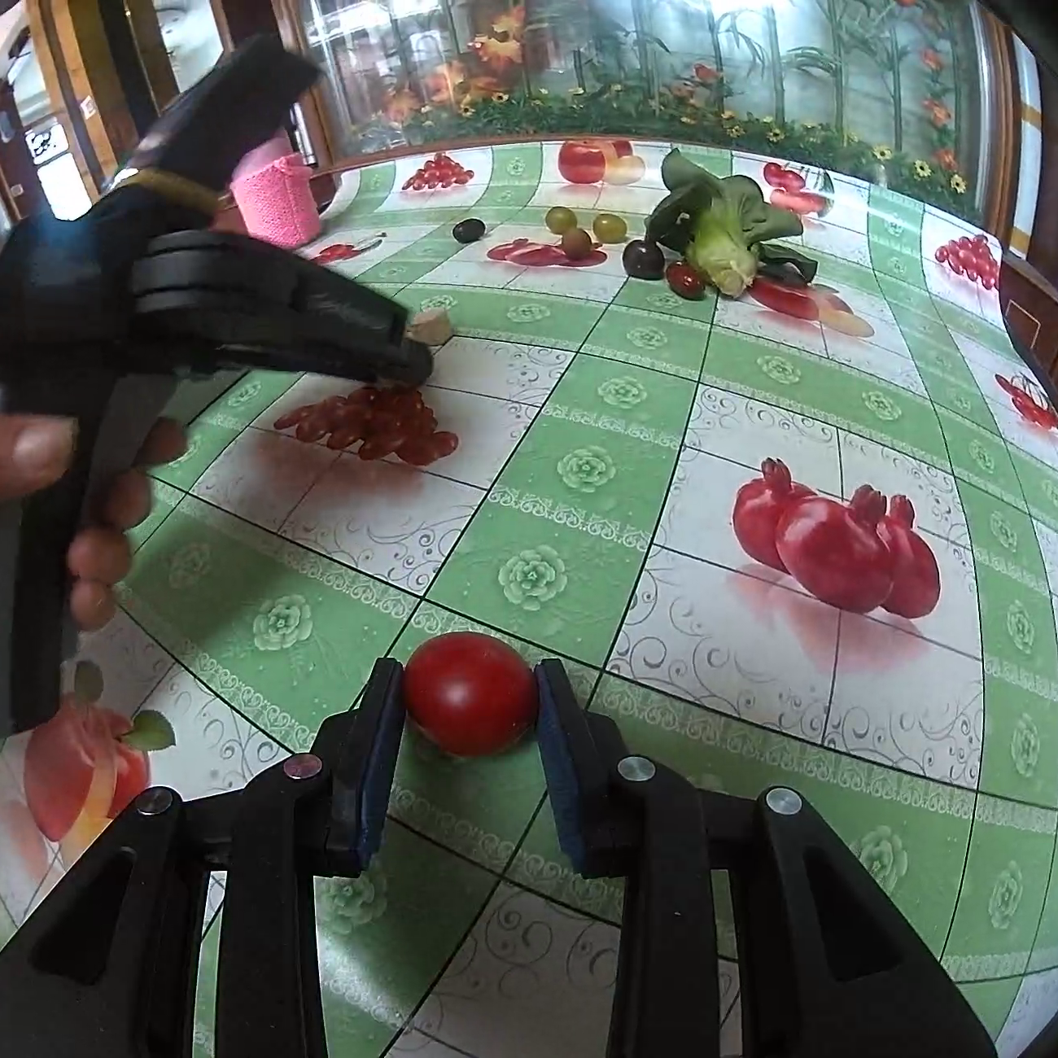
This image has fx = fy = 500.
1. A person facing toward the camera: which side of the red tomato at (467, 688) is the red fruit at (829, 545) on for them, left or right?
Left
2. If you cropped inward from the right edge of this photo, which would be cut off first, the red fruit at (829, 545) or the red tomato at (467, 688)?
The red fruit
